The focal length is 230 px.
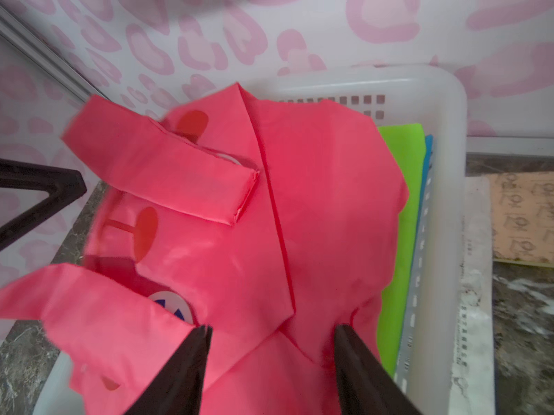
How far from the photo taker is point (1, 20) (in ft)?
1.139

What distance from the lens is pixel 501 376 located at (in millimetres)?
178

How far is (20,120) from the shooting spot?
0.402 m

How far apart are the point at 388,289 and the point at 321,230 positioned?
4.6 cm

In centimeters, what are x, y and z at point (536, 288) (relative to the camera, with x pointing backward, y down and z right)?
(-19.1, 5.9, 20.1)

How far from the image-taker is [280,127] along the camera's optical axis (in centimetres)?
17.0

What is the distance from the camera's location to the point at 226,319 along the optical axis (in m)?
0.131

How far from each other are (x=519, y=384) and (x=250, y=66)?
371 millimetres

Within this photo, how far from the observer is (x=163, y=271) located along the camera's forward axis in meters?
0.150

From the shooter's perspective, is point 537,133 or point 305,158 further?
point 537,133

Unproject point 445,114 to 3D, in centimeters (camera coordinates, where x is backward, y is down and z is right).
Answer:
(-16.1, -5.8, 11.2)

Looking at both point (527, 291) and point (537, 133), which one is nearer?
point (527, 291)

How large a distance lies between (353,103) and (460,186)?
0.110 metres

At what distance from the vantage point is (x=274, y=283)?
5.12 inches

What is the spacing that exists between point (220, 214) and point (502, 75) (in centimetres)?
26.9

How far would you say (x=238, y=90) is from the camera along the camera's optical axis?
0.182 m

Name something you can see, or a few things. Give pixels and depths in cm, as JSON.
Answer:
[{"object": "green sheet", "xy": [404, 216], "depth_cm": 14.2}]

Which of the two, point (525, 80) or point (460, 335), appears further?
point (525, 80)
